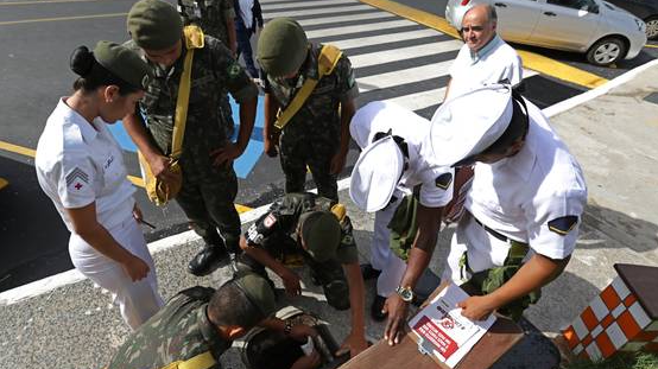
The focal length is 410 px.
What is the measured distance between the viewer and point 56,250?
3.55 metres

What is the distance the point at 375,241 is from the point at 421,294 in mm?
561

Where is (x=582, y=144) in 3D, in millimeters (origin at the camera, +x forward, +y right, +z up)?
(5306, 3220, 512)

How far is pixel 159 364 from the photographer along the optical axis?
5.62 ft

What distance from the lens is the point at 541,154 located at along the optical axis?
1.82 meters

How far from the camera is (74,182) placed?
187 cm

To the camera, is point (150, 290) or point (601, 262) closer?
point (150, 290)

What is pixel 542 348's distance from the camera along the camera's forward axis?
2916 millimetres

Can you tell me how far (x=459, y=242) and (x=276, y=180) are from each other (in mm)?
2543

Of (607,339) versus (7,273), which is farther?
(7,273)

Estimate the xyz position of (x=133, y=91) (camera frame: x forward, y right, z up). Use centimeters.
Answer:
(204, -97, 46)

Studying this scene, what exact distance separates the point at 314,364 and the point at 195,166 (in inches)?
62.0

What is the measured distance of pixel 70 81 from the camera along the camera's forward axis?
21.3 ft

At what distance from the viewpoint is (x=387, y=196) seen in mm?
2160

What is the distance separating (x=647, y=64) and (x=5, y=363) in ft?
34.0

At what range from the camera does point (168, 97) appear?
2.70 meters

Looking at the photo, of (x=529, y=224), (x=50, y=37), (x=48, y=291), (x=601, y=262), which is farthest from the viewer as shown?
(x=50, y=37)

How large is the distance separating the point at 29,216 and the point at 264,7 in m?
8.82

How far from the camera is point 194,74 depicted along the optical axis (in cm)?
267

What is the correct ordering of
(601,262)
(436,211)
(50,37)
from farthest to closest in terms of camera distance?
1. (50,37)
2. (601,262)
3. (436,211)

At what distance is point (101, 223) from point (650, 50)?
37.1 ft

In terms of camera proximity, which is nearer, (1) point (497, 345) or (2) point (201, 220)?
(1) point (497, 345)

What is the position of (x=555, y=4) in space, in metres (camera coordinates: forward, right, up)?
(7.71, 4.18, 3.33)
